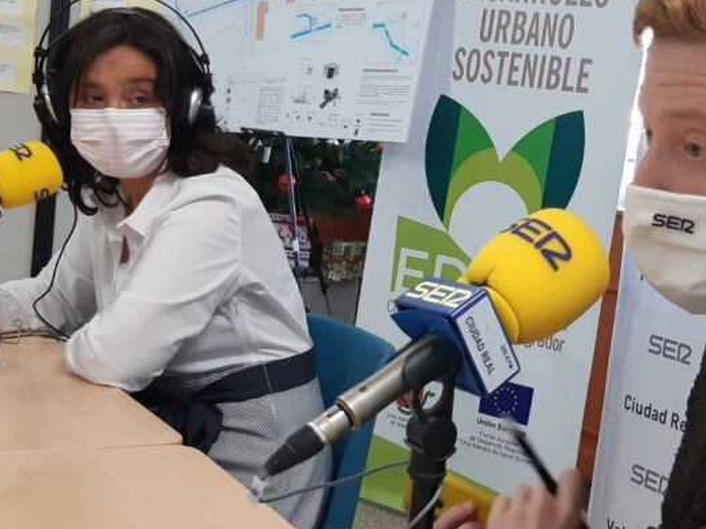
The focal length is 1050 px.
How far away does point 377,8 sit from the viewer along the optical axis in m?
3.40

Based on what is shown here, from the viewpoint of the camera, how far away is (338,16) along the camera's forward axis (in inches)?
139

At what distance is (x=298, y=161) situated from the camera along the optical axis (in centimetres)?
480

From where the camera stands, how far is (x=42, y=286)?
2499mm

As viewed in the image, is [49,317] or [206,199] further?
[49,317]

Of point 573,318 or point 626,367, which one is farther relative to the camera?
point 626,367

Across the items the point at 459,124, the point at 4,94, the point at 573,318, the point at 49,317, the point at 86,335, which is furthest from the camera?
the point at 4,94

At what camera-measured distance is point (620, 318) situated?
112 inches

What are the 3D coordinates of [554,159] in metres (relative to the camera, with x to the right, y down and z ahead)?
(0.58, -0.30, 2.98)

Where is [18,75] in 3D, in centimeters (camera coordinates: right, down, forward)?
(-128, -73, 426)

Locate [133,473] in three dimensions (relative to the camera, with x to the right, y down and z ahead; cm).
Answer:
(-29, 28, 146)

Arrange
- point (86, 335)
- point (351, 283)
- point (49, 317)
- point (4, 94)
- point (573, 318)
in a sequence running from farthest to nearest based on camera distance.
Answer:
point (351, 283), point (4, 94), point (49, 317), point (86, 335), point (573, 318)

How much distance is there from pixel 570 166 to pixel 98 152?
1.35 meters

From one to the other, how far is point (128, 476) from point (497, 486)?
6.34 feet

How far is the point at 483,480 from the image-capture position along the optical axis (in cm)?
324

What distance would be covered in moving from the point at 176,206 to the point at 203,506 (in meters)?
0.83

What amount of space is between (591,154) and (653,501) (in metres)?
0.96

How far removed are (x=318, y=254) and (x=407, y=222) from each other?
1.31m

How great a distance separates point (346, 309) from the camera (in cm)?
523

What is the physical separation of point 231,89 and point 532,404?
1.70m

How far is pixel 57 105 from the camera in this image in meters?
2.23

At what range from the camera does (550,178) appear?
9.81 ft

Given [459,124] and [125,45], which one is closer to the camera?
[125,45]
